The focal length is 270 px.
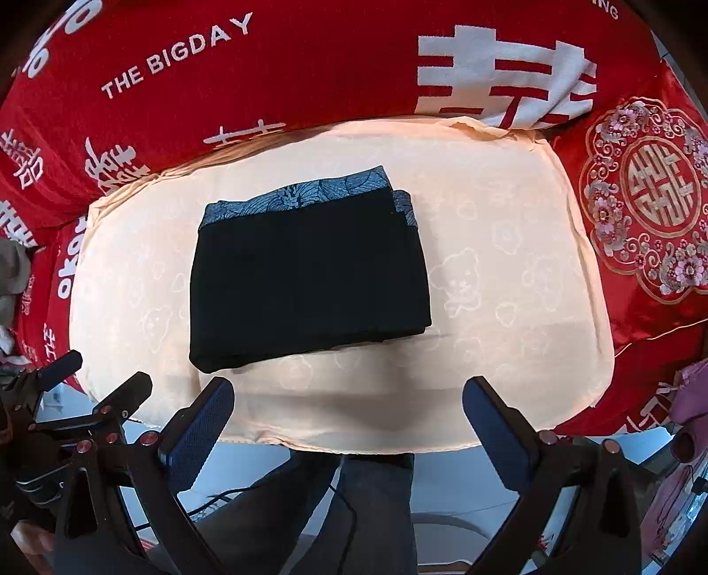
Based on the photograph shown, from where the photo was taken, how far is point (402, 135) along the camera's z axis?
1.210ft

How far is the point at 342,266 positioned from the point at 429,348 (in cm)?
14.5

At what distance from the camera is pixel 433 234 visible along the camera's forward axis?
13.29 inches

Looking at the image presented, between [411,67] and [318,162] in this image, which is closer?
[411,67]

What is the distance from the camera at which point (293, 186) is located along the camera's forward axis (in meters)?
0.303

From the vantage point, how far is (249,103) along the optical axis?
0.311m

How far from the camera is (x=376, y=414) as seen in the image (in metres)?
0.314

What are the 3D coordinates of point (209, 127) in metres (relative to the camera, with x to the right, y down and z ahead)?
(-0.226, -0.280, 0.339)

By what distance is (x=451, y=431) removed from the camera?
0.975 feet

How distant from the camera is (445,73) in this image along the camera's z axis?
0.261 metres

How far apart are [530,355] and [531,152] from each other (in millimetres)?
340

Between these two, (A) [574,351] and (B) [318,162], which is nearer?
(A) [574,351]

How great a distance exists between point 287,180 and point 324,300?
24.0 cm

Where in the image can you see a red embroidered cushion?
[642, 199]

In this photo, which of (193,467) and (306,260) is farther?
(306,260)

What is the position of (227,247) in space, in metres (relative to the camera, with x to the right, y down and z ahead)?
(-0.140, -0.060, 0.292)

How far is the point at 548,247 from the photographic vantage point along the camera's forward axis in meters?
0.311

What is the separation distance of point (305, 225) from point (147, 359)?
1.212 ft

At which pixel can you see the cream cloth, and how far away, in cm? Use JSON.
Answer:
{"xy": [509, 266], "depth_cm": 31.5}
